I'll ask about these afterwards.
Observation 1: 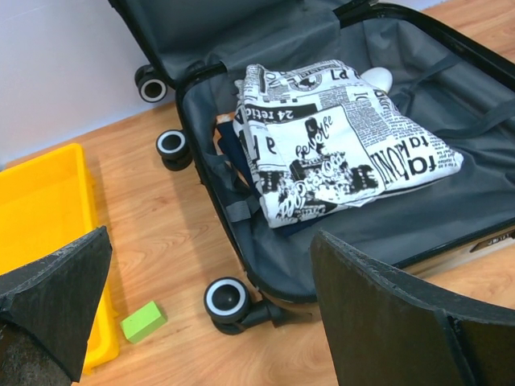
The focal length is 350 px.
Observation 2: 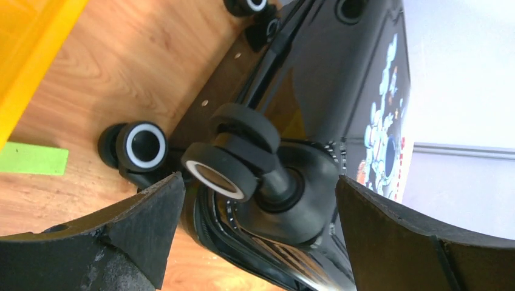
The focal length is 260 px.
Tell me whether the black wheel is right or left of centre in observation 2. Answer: left
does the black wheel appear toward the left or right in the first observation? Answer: left
